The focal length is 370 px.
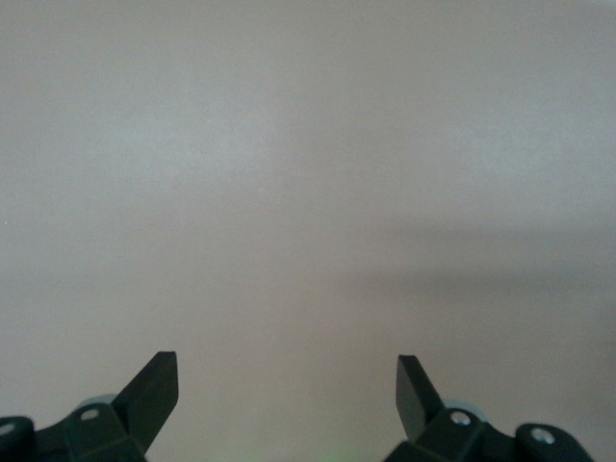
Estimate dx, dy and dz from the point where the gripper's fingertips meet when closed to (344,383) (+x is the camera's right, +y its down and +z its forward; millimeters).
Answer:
(68, 197, 485)

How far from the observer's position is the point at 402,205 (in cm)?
60.9

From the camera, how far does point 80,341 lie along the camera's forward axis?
64.4 centimetres

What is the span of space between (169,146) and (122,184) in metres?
0.101

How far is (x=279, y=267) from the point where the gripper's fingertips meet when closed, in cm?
46.1

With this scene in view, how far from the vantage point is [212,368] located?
64.8 centimetres

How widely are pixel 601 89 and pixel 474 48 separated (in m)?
0.211

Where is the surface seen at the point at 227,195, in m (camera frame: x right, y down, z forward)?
(-0.136, -0.064, 0.609)

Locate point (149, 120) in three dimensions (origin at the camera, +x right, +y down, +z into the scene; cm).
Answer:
(-25.9, -18.3, 59.5)

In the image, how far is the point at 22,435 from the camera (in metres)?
0.095

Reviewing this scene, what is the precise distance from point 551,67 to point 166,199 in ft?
2.124

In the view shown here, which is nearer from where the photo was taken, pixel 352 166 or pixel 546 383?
pixel 352 166

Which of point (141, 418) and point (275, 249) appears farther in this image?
point (275, 249)

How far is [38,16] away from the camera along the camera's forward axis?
0.575m

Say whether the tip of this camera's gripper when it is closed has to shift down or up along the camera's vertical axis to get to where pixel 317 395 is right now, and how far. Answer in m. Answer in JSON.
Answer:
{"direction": "down", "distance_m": 0.219}

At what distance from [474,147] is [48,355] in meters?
0.804

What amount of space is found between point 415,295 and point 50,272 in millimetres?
620

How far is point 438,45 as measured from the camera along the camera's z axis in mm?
576

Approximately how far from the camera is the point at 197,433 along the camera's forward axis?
66.5cm

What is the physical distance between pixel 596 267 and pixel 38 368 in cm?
97.6

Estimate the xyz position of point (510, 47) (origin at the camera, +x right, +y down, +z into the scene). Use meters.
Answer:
(0.311, -0.292, 0.575)

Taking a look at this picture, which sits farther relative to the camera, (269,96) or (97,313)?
(97,313)

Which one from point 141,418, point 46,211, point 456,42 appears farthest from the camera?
point 46,211

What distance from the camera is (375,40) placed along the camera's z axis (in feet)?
1.889

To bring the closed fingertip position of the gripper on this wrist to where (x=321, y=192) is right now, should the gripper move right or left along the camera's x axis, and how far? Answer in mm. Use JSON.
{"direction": "right", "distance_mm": 28}

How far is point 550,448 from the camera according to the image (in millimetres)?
92

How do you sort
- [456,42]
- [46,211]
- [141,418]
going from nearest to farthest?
[141,418] < [456,42] < [46,211]
